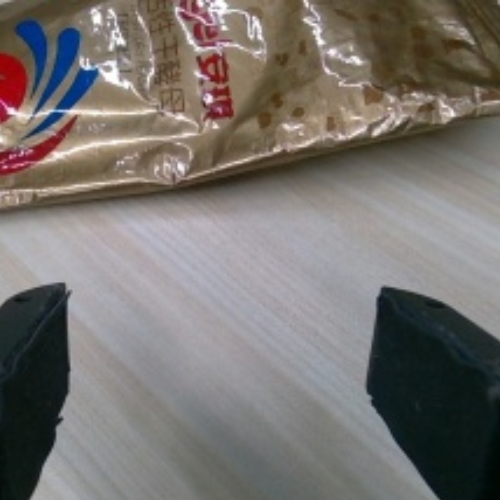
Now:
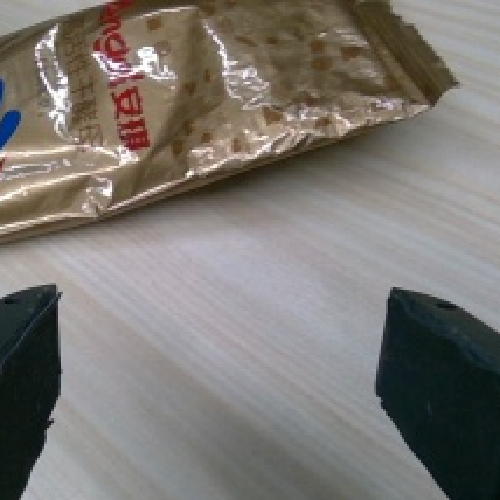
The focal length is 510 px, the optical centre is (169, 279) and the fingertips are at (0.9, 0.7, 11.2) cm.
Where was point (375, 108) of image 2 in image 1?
[483, 98]
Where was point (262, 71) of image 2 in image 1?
[363, 47]
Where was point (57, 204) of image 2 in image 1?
[129, 168]
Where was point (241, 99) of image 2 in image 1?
[338, 75]
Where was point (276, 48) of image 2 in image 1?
[378, 26]
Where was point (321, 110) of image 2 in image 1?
[425, 95]
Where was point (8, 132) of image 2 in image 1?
[83, 87]
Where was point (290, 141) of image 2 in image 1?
[389, 124]
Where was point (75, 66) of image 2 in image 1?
[159, 24]
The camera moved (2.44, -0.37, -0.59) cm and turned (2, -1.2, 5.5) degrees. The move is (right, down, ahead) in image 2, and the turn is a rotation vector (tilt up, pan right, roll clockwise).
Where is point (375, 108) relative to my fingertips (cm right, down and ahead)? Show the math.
Same point in image 1: (483, 98)
Lens distortion: small
Without the rotation = (483, 98) rotated by (-2, 1.2, -5.5) degrees = (476, 86)
Shift in x = 476 − 375 = 101 px
Pixels from centre = 476 − 169 = 307 px
Depth = (focal length × move right − pixels from centre × move ahead) ÷ shift = (510 × 2.44 − 307 × (-0.59)) ÷ 101 = (1244.4 − (-181.13)) ÷ 101 = 1425.53 ÷ 101 = 14.1 cm
Right of the camera = (x − centre x) × depth ÷ focal length = (375 − 169) × 14.1 ÷ 510 = 5.7 cm
Down from the camera = (y − centre y) × depth ÷ focal length = (108 − 279) × 14.1 ÷ 510 = -4.7 cm
From the fingertips = (right, down, depth) − fingertips = (5.7, -4.7, 14.1) − (0.9, 0.7, 11.2) = (4.8, -5.4, 2.9) cm
Between the fingers? no
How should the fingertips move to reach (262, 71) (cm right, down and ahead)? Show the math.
Same point in image 1: (363, 47)
Lens distortion: small
Without the rotation = (363, 47) rotated by (-2, 1.2, -5.5) degrees = (350, 49)
Shift in x = 350 − 262 = 88 px
Pixels from centre = 350 − 169 = 181 px
Depth = (focal length × move right − pixels from centre × move ahead) ÷ shift = (510 × 2.44 − 181 × (-0.59)) ÷ 88 = (1244.4 − (-106.79)) ÷ 88 = 1351.19 ÷ 88 = 15.4 cm
Right of the camera = (x − centre x) × depth ÷ focal length = (262 − 169) × 15.4 ÷ 510 = 2.8 cm
Down from the camera = (y − centre y) × depth ÷ focal length = (71 − 279) × 15.4 ÷ 510 = -6.3 cm
From the fingertips = (right, down, depth) − fingertips = (2.8, -6.3, 15.4) − (0.9, 0.7, 11.2) = (1.9, -7.0, 4.2) cm
Between the fingers? no
